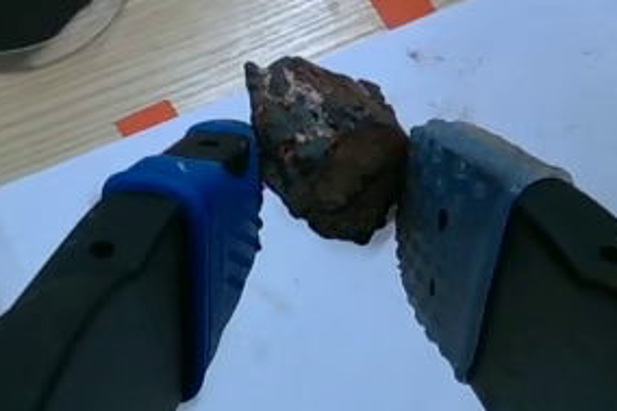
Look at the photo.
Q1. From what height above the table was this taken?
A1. about 25.0cm

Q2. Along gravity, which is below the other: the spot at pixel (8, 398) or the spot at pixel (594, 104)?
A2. the spot at pixel (594, 104)

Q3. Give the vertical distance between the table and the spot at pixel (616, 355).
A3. about 15.9cm

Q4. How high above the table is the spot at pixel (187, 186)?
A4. about 14.4cm

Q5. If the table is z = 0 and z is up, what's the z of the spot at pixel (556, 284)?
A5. about 15.2cm

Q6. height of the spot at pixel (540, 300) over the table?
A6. about 14.7cm

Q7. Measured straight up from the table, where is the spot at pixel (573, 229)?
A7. about 15.3cm

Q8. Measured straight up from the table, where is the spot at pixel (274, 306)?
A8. about 0.0cm

